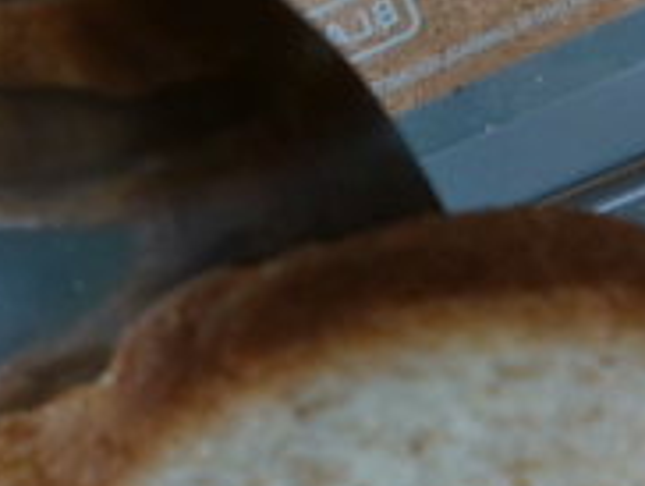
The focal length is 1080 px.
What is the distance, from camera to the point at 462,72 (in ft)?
0.814

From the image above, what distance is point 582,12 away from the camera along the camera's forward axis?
9.62 inches

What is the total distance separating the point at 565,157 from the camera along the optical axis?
0.591 ft

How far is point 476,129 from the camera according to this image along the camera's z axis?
18.3 centimetres

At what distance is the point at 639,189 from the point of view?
17.4 centimetres

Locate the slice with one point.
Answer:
(363, 477)

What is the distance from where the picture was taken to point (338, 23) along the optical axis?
248 millimetres
